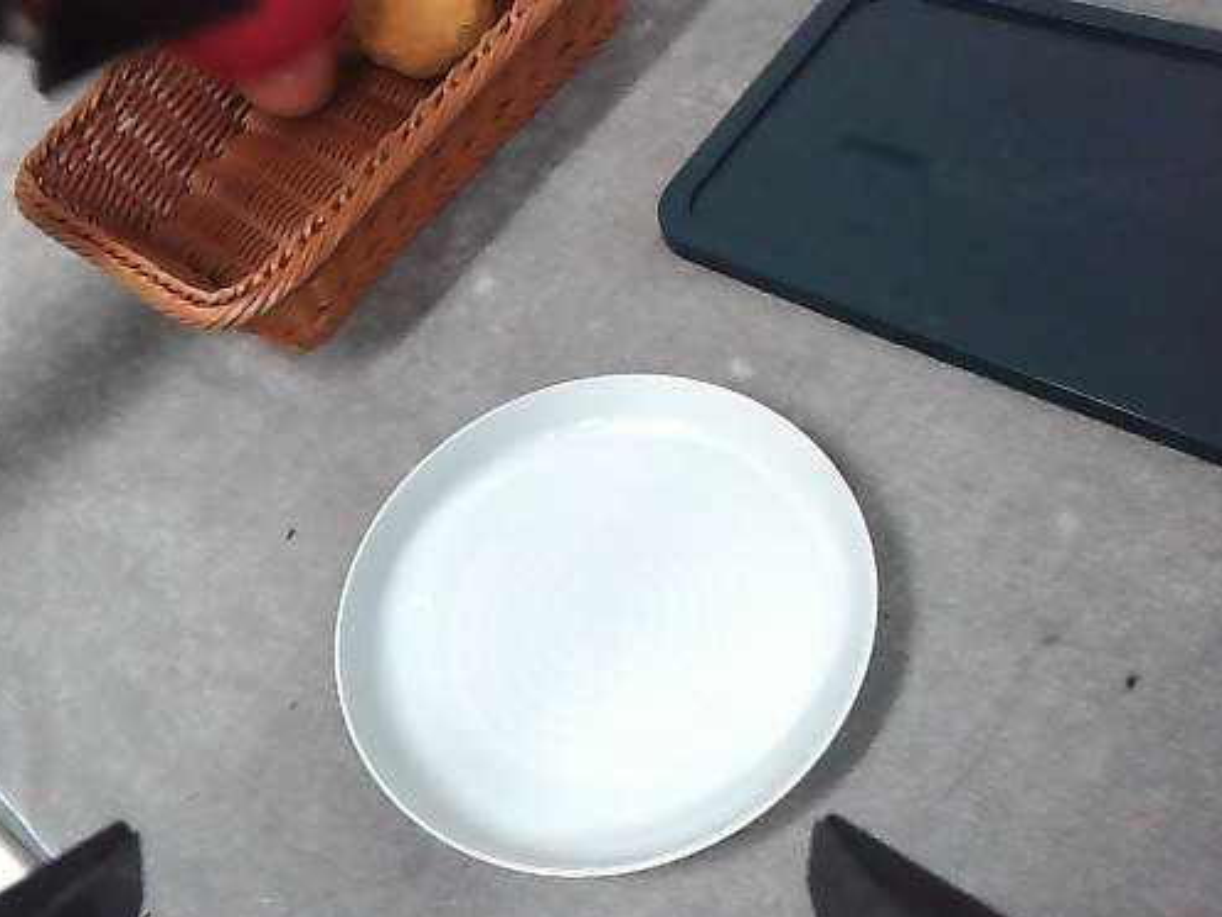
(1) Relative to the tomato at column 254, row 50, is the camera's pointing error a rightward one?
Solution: yes
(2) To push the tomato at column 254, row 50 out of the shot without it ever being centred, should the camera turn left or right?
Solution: right
